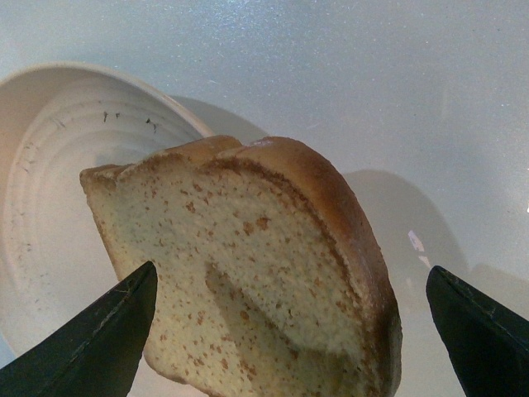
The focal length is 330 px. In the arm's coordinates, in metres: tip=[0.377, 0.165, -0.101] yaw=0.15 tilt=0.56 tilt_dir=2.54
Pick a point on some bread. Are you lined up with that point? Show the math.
Bread: pixel (247, 264)
Spot straight below the gripper: (290, 276)
Offset right in the picture ≈ -0.013 m
Offset up in the picture ≈ 0.003 m
Picture right, in the arm's axes = (cos(yaw), sin(yaw)) = (cos(0.15), sin(0.15)) = (0.989, 0.149)
Picture up, in the arm's axes = (-sin(yaw), cos(yaw)) = (-0.149, 0.989)
Move = offset right × picture right + offset up × picture up = -0.013 × (0.989, 0.149) + 0.003 × (-0.149, 0.989) = (-0.013, 0.001) m
Goal = tip + move = (0.377, 0.165) + (-0.013, 0.001) = (0.364, 0.166) m
Distance to move = √((-0.013)² + 0.001²) = 0.013 m
Lined up (within 0.02 m)? 0.013 < 0.02, so yes
